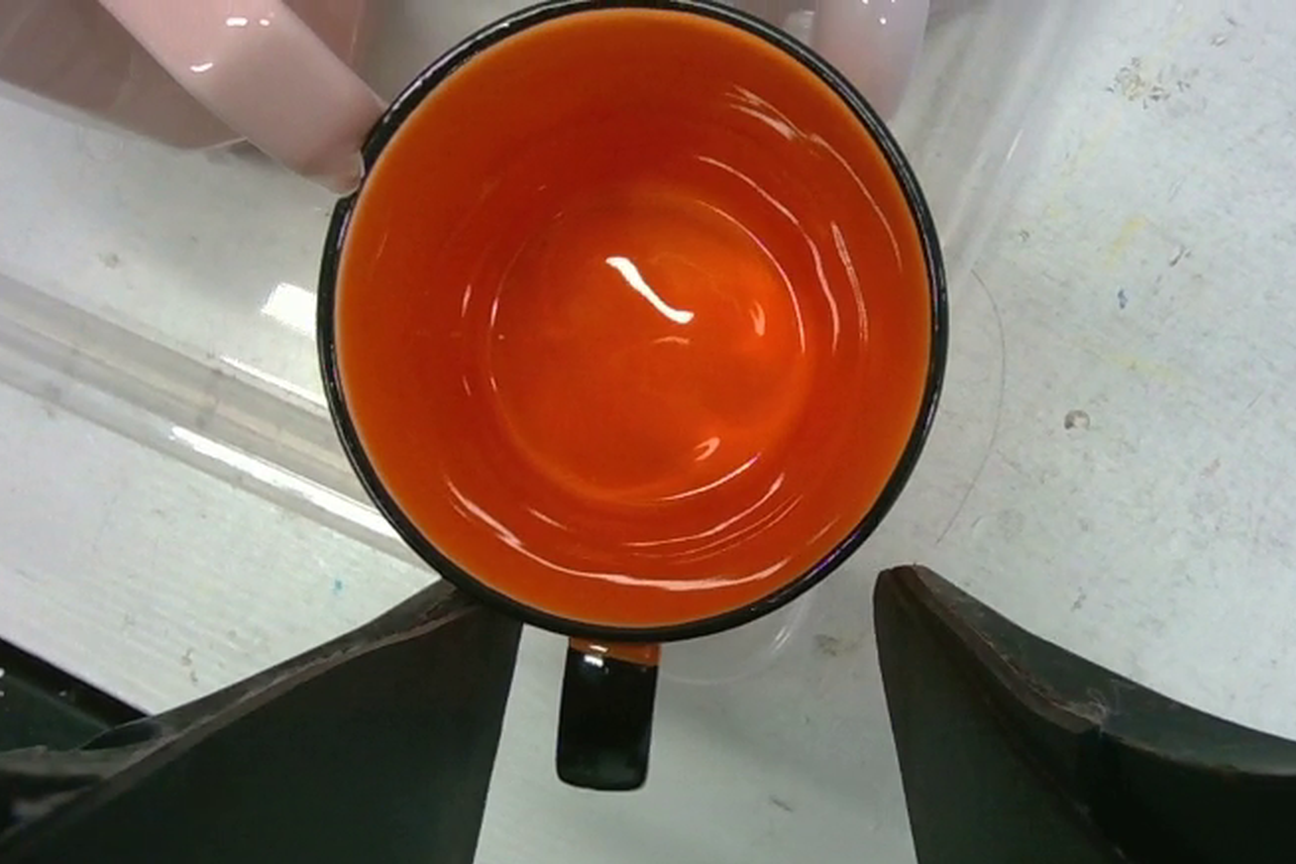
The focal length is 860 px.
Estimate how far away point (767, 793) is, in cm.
21.6
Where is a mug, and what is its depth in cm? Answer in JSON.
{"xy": [633, 288], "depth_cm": 15.0}
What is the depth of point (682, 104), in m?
0.124
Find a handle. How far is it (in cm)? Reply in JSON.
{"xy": [609, 684], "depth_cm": 14.0}
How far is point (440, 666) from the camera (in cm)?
10.8
